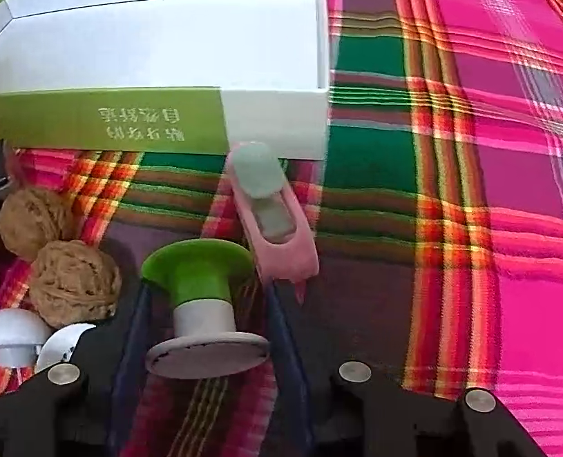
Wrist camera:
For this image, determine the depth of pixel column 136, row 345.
About 9.1 centimeters.

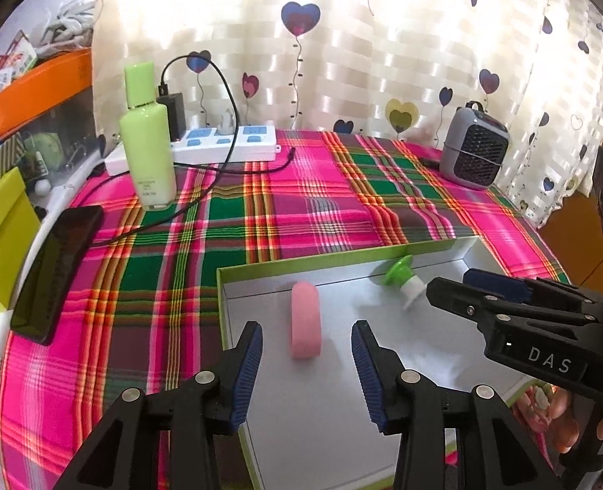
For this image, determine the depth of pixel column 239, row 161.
About 32.0 centimeters.

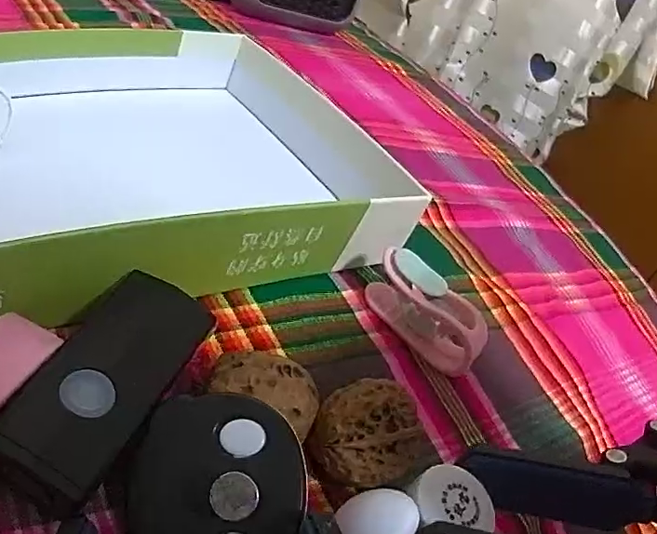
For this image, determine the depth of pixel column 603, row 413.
About 23.5 centimeters.

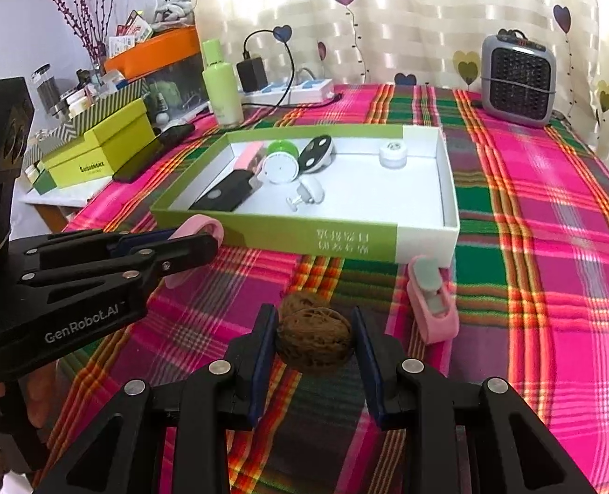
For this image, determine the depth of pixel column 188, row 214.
About 21.0 centimeters.

